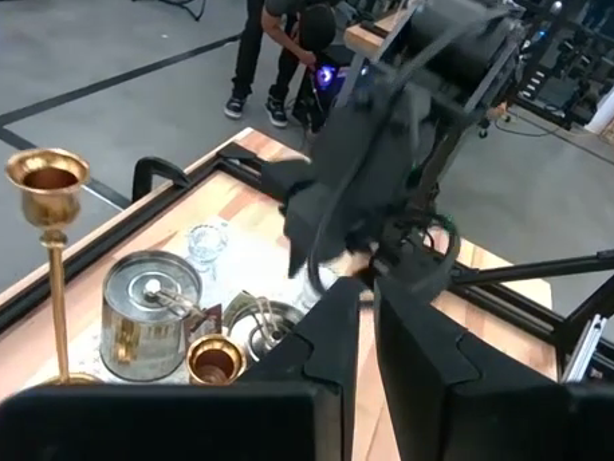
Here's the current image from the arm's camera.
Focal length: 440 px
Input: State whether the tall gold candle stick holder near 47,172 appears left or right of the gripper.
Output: The tall gold candle stick holder near 47,172? left.
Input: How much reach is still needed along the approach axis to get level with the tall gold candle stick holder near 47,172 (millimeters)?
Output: Roughly 102 millimeters ahead of the tips.
